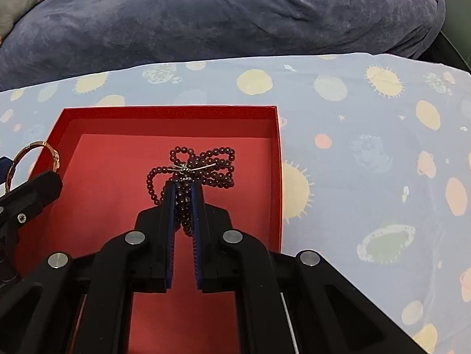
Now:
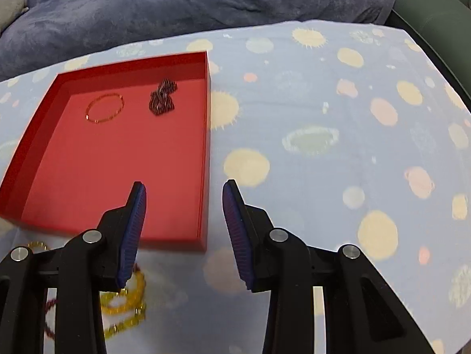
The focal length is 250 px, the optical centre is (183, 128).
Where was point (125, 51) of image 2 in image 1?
[154, 74]
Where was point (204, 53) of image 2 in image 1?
[274, 108]
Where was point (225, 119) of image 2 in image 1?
[292, 209]
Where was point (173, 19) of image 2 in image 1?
[208, 21]
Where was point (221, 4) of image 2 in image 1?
[265, 8]
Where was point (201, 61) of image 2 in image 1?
[269, 118]
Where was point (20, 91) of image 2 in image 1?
[23, 111]
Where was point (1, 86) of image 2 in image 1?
[3, 97]
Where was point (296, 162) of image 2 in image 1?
[368, 275]
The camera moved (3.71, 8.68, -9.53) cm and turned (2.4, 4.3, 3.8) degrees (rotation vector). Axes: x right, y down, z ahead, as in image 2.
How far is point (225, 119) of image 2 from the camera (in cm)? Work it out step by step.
Same point in image 1: (292, 209)
Lens distortion: too large to triangulate
Estimated depth ≈ 30.1 cm
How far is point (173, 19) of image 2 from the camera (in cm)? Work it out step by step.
Same point in image 1: (208, 21)
Lens distortion: too large to triangulate
Estimated depth ≈ 80.5 cm
